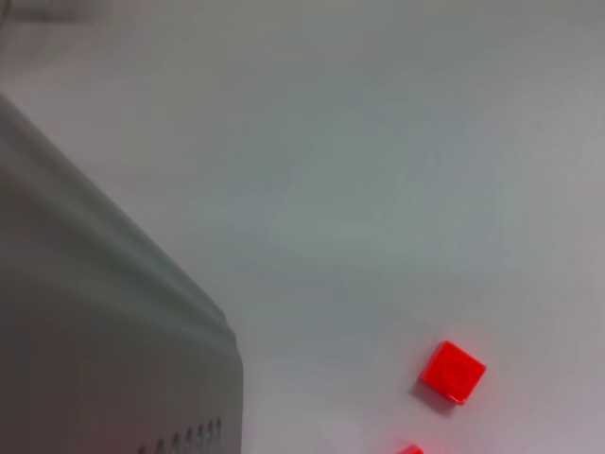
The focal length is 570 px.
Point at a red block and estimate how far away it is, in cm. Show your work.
Pixel: (452, 373)
Opposite edges: (440, 392), (466, 353)
Apparent size = sqrt((466 - 440)**2 + (392 - 353)**2) = 47 px
Real size ~ 1.6 cm
Depth = focal length * real size / apparent size = 570 * 1.6 / 47 = 19.4 cm
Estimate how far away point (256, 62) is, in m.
0.236
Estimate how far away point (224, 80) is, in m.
0.235
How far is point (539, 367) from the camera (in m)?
0.201
